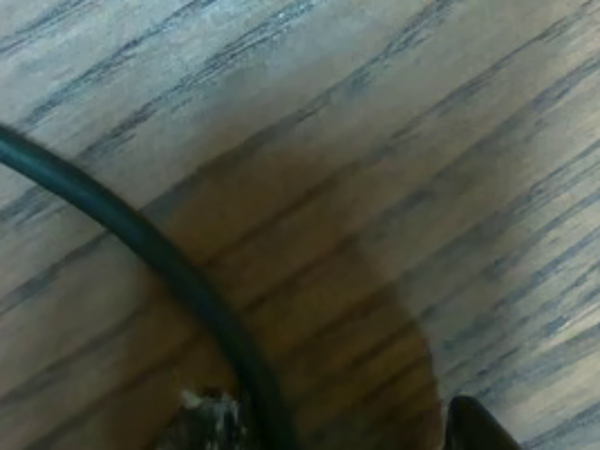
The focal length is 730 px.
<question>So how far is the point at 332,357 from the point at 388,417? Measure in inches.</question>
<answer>Best guess: 0.5 in.</answer>
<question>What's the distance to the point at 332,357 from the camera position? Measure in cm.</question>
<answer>10.1 cm from the camera.</answer>
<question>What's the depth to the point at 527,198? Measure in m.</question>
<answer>0.099 m from the camera.</answer>
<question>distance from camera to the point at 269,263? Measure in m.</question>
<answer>The depth is 0.099 m.</answer>
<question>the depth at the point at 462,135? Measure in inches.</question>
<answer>It's 3.9 in away.</answer>
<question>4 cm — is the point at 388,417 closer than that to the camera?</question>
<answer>no</answer>
